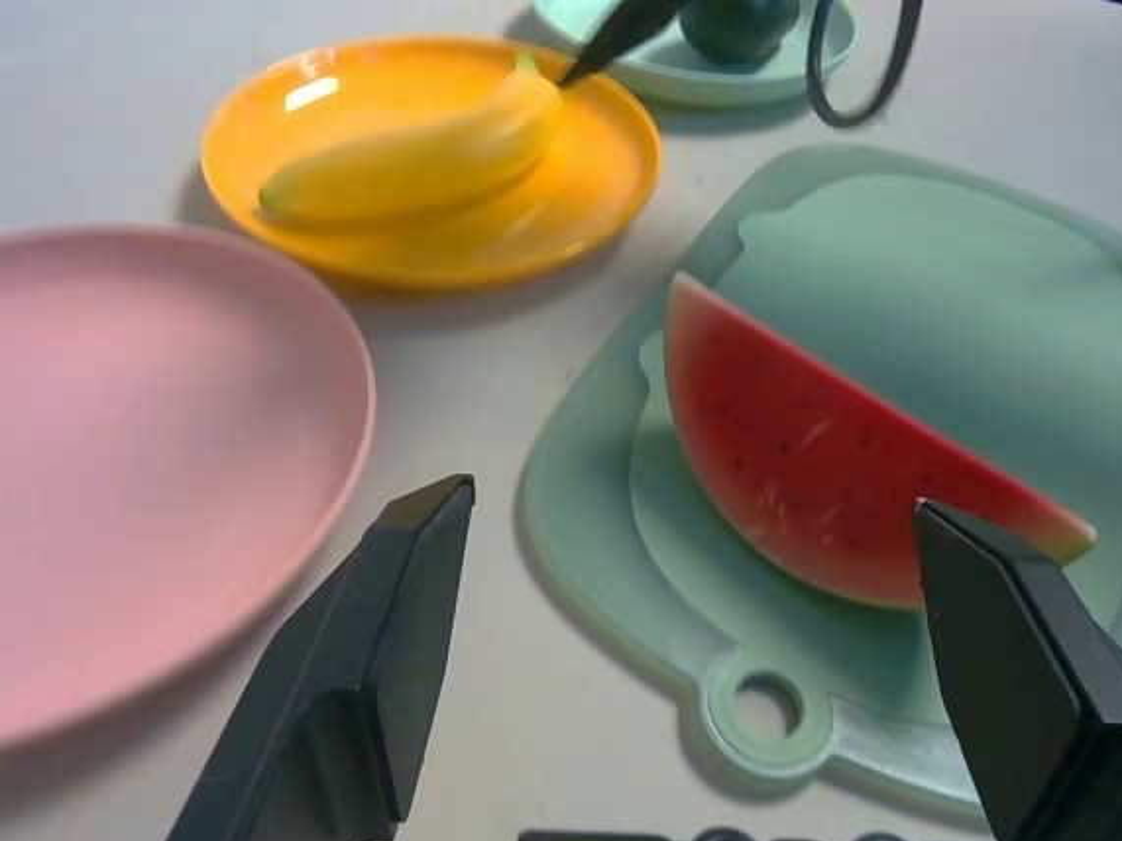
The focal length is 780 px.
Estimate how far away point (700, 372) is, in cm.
21.0
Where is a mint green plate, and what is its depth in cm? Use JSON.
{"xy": [718, 89], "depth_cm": 40.5}
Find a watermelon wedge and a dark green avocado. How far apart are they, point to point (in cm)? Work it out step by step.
Watermelon wedge: pixel (814, 466), depth ≈ 19.5 cm
Dark green avocado: pixel (735, 34), depth ≈ 41.4 cm
Difference across the image ≈ 23.5 cm
Depth difference = 41.4 - 19.5 = 21.9 cm
Total distance = √(difference across the image² + depth difference²) = √(23.5² + 21.9²) = 32.1 cm
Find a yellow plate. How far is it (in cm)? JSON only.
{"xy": [317, 99], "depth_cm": 36.6}
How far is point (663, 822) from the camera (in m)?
0.18
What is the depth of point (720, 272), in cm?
32.1
